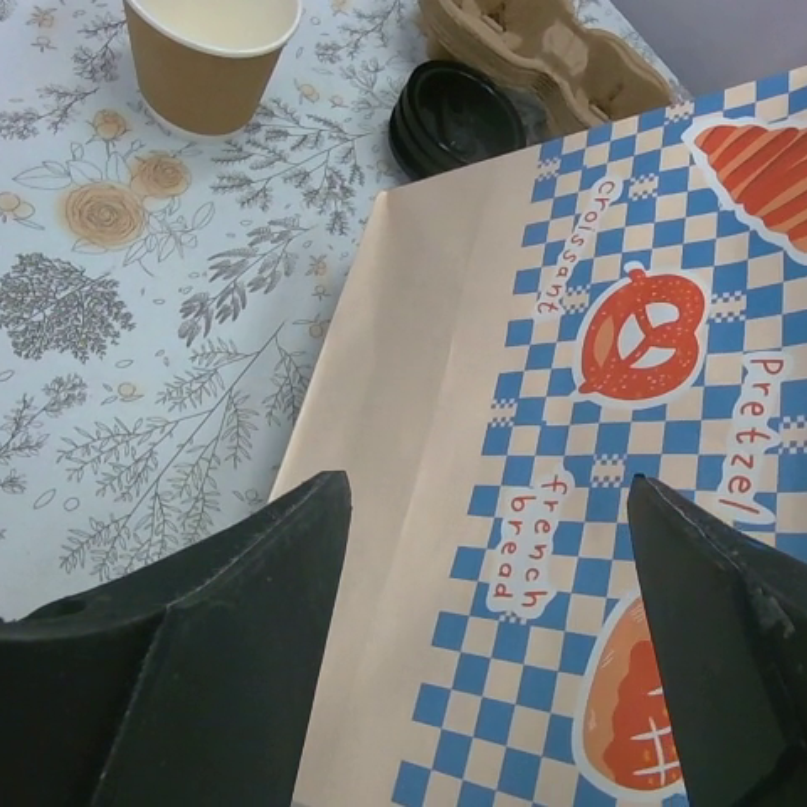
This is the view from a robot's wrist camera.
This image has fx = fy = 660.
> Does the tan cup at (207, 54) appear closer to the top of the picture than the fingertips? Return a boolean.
true
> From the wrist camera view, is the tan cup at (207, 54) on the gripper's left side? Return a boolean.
true
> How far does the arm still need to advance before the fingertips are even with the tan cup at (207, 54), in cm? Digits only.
25.2
